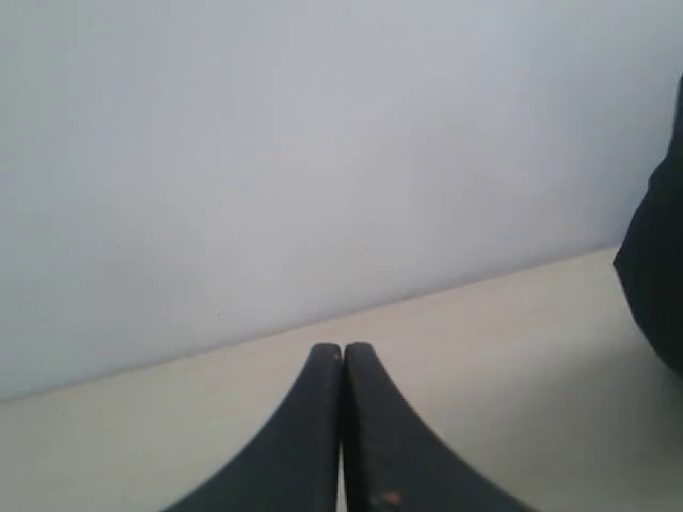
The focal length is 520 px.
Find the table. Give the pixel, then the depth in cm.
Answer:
(512, 341), 57.9 cm

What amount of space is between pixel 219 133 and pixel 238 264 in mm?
170

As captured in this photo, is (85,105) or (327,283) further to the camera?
(327,283)

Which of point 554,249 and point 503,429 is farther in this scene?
point 554,249

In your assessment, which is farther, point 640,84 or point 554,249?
point 554,249

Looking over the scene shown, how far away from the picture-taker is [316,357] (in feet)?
0.343

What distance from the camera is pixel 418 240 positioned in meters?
0.708

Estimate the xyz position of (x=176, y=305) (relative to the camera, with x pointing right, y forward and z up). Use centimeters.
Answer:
(-21.5, 69.8, -9.2)

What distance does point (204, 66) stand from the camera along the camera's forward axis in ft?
1.981

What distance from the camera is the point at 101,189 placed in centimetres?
63.8

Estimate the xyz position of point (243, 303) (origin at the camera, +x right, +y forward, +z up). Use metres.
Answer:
(-0.129, 0.708, -0.091)

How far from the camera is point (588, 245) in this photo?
2.437 feet

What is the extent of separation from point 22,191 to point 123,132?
5.51 inches

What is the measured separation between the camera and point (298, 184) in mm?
662

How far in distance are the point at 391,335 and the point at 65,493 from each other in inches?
14.66

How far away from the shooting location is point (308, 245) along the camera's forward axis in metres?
0.692

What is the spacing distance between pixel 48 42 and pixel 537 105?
57.3cm

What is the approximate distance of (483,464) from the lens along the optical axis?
42.4cm
